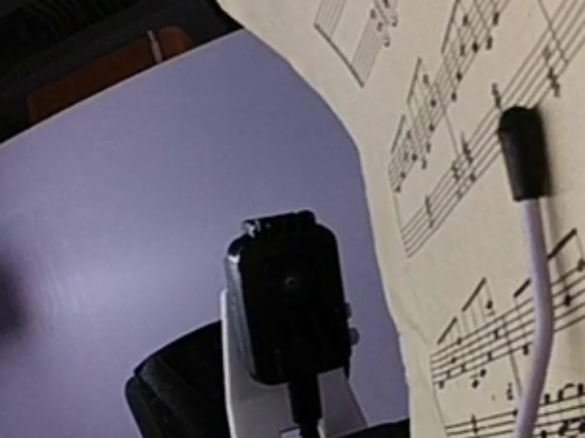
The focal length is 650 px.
Tell me: point x=100, y=164 or point x=286, y=273, which is nearer the camera?
Answer:
Closer: point x=286, y=273
Tell me: point x=450, y=37 or point x=328, y=149, which is nearer the camera?
Answer:
Closer: point x=450, y=37
Tell me: point x=380, y=303 or point x=39, y=6, which is nearer the camera?
Answer:
Closer: point x=380, y=303
Quick one: depth of point x=201, y=151? Roughly is fine.
Answer:
Roughly 0.65 m.
Kindly provide the distance between point x=380, y=303 and point x=39, y=6. Roughly is fine.
Answer:
About 2.66 m apart.
So how far is point x=100, y=164 from point x=450, y=37? Roughly is fine.
Answer:
That's roughly 0.60 m.
In three-dimensional space, how far apart are point x=286, y=273 and point x=201, y=151? Roughly is fine.
Answer:
Approximately 0.46 m.
